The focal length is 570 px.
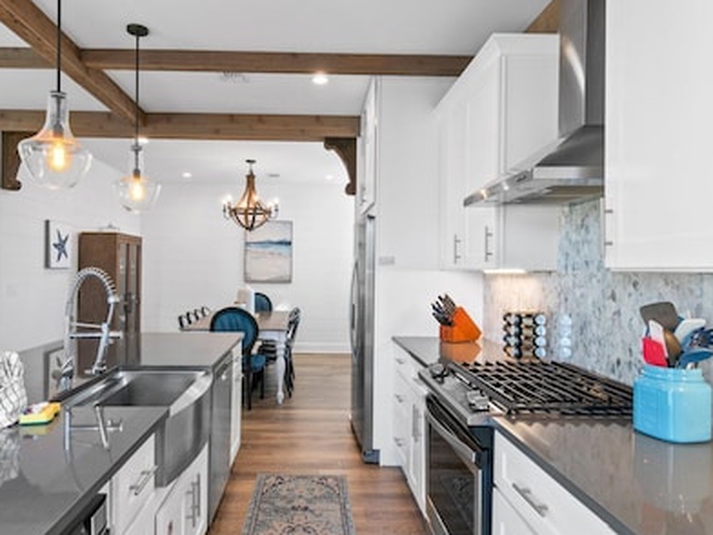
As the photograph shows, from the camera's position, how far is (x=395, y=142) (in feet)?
13.2

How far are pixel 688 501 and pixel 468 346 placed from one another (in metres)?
2.26

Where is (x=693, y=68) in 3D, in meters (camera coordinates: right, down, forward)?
(0.75, -0.44, 1.32)

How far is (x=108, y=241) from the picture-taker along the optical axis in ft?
23.7

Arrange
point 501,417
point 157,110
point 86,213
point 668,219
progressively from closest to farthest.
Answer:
point 668,219 → point 501,417 → point 157,110 → point 86,213

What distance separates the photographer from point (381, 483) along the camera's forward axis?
3.61 m

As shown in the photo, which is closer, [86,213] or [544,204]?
[544,204]

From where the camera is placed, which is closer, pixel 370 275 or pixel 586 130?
pixel 586 130

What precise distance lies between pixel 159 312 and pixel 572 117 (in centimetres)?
827

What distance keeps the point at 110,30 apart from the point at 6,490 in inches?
125

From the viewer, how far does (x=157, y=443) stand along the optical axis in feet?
5.72

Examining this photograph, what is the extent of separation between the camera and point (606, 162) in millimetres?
1734

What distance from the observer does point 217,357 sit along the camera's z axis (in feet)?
9.26

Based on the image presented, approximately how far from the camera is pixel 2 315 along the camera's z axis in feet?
18.2

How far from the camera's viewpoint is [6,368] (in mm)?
1501

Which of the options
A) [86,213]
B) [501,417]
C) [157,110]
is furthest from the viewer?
[86,213]

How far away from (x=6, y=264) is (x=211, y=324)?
226 cm

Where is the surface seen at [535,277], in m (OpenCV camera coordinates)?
(0.99, 0.06, 3.23)

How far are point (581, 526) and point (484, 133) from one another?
2153 millimetres

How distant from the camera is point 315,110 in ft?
17.5

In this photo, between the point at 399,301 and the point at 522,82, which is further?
the point at 399,301

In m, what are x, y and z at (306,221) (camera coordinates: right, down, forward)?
(-0.83, -0.75, 9.26)

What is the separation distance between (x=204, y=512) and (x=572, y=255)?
6.93ft
